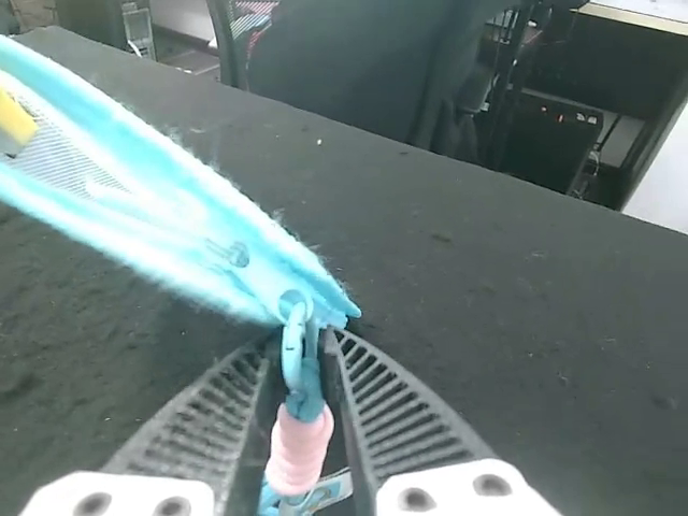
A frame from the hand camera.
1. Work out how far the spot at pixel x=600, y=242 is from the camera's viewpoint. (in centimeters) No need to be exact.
approximately 37 centimeters
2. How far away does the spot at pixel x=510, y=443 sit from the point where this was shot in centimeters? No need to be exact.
approximately 24 centimeters
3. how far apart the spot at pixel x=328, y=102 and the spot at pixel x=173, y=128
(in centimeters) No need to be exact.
approximately 36 centimeters
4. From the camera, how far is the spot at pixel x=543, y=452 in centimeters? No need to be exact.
approximately 24 centimeters
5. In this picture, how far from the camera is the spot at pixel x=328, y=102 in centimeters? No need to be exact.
approximately 75 centimeters
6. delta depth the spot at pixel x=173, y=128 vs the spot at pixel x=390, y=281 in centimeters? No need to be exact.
approximately 12 centimeters
